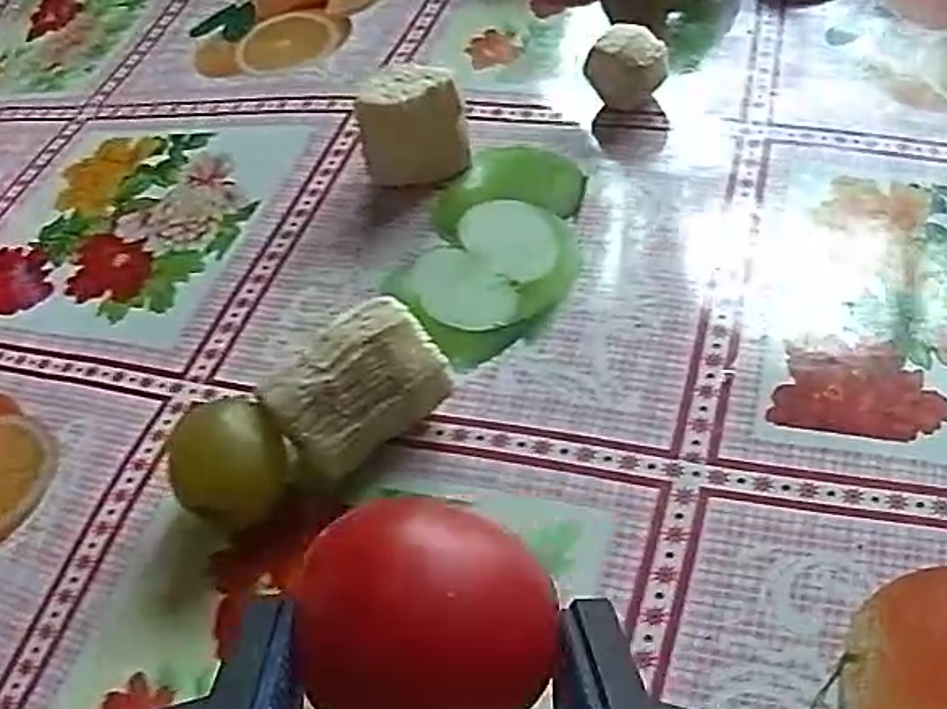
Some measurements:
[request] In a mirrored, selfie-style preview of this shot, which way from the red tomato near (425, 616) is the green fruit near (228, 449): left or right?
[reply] Right.
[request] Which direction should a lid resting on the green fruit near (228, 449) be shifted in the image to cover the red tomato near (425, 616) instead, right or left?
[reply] Right.
